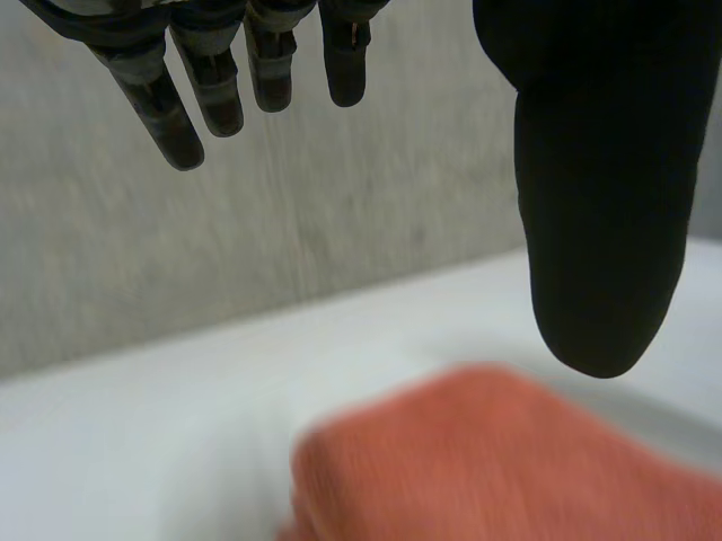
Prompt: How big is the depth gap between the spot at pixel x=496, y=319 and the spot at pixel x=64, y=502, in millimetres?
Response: About 212 millimetres

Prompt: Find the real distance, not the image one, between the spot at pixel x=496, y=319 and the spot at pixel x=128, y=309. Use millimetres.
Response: About 499 millimetres

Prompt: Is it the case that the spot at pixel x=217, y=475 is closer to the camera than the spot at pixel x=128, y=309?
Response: Yes

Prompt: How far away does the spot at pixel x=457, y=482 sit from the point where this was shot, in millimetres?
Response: About 242 millimetres

